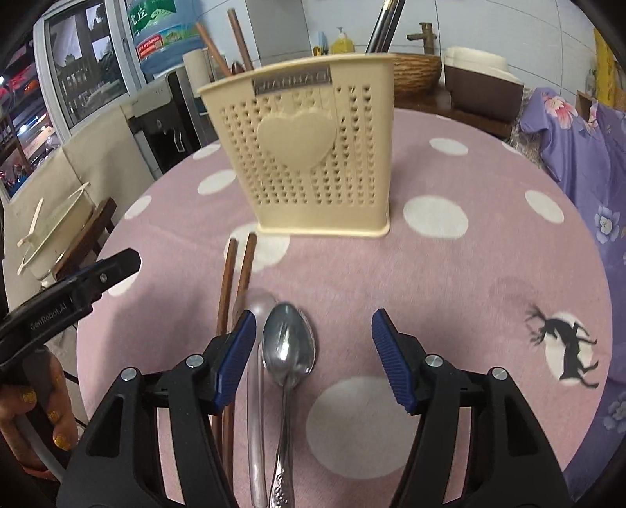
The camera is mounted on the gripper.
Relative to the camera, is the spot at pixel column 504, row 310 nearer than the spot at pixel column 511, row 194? yes
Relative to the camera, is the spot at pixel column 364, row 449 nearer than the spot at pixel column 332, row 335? yes
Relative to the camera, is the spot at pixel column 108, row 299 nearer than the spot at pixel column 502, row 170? yes
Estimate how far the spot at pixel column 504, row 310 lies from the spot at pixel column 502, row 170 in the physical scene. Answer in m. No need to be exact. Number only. 0.25
